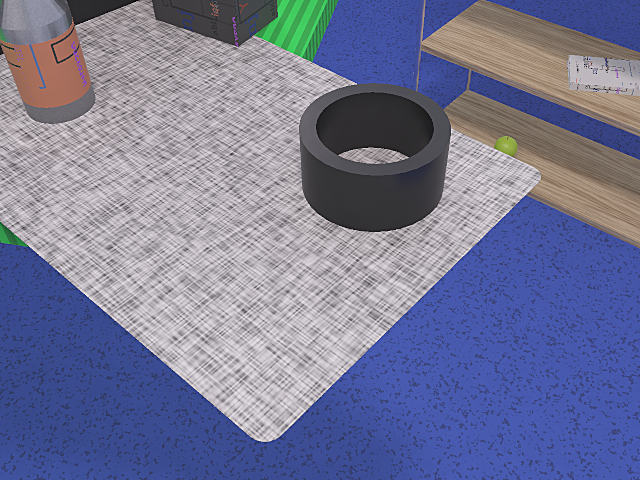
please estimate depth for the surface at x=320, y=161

Roughly 0.438 m.

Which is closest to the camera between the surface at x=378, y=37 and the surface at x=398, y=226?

The surface at x=398, y=226.

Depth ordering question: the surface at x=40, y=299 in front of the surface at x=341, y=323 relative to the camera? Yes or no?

No.

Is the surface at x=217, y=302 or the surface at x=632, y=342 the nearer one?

The surface at x=217, y=302.

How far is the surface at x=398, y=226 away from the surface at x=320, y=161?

Roughly 0.068 m.

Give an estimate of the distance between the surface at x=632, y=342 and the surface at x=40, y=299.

Roughly 1.329 m.

